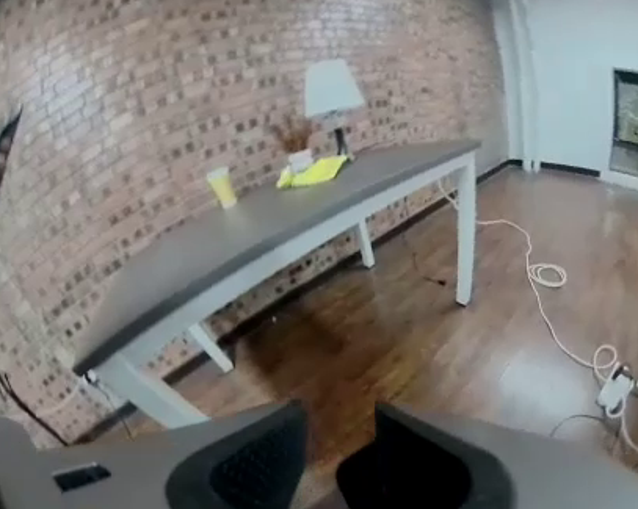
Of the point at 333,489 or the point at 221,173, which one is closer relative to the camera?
the point at 333,489

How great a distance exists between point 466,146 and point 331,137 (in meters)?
0.88

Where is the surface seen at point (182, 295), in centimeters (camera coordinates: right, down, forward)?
(-20.4, 5.6, 32.5)

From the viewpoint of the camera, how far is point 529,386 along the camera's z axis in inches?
22.11

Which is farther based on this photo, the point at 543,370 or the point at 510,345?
the point at 510,345

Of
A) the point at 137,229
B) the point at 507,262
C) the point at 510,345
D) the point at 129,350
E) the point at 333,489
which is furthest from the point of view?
the point at 507,262

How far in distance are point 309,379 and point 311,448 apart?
30.8cm

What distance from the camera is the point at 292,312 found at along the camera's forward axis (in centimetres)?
143.1

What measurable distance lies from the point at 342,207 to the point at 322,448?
0.80 metres

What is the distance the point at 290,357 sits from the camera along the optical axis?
110.2 centimetres

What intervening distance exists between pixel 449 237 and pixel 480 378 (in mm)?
1154

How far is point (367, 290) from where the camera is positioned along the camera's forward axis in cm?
137.4

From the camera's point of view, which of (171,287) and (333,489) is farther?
(333,489)

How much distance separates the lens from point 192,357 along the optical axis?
1216 millimetres

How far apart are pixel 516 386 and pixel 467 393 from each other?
0.19 metres

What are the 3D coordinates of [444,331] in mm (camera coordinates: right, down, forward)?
(561, 336, 927)

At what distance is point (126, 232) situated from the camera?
3.105ft

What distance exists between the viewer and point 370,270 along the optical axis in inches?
61.34

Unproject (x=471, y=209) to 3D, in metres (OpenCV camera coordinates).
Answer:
(0.583, -0.191, 0.810)

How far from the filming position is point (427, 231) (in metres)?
1.77

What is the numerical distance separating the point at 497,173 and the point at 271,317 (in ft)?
10.26

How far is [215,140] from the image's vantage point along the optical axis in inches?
41.74

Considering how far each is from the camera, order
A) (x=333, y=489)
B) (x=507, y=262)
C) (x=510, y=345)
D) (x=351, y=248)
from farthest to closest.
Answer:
(x=351, y=248)
(x=507, y=262)
(x=510, y=345)
(x=333, y=489)
